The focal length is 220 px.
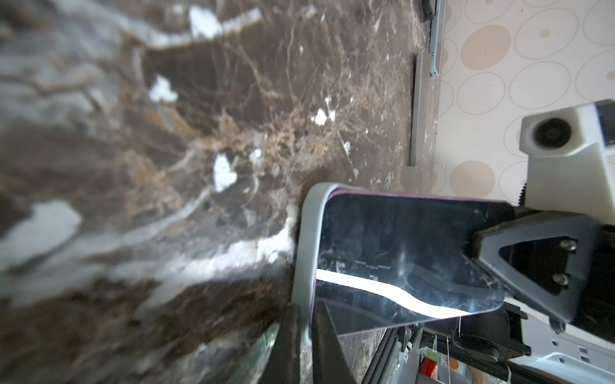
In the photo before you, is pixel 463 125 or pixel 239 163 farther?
pixel 463 125

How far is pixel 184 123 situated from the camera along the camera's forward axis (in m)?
0.057

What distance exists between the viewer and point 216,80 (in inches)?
2.51

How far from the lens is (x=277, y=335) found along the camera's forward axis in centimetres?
7.3

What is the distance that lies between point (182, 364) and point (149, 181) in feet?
0.166

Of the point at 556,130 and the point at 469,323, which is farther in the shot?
the point at 469,323

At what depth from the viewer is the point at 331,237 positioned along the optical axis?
0.103m

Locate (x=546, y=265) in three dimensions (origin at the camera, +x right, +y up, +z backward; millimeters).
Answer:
(162, -46, -144)

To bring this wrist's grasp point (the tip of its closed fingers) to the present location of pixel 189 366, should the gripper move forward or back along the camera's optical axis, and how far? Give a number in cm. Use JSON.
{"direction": "back", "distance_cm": 3.0}

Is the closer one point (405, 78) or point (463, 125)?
point (405, 78)

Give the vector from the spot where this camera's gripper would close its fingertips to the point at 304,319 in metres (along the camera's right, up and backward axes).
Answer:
(0.001, -0.002, -0.002)

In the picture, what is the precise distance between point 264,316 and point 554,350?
447 mm

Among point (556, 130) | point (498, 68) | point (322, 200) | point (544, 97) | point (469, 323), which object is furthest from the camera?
point (498, 68)

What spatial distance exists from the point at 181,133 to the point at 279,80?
0.044 m

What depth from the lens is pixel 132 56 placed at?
0.047 m

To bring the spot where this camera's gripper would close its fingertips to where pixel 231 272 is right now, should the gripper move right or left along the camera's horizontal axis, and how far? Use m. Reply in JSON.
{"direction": "left", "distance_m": 0.024}

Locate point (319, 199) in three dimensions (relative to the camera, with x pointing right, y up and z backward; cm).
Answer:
(0.7, -0.4, -10.0)

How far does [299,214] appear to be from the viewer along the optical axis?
103mm

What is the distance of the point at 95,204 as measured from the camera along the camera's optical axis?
0.146 ft

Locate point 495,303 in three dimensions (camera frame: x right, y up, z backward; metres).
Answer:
(0.130, -0.072, -0.147)

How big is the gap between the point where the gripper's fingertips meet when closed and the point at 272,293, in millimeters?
17

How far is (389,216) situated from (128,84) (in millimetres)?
114

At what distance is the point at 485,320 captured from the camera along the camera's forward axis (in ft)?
1.097

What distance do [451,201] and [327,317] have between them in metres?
0.102

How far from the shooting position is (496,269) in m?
0.134

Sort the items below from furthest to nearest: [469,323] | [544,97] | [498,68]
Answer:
[498,68] > [544,97] > [469,323]

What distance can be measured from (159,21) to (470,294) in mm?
193
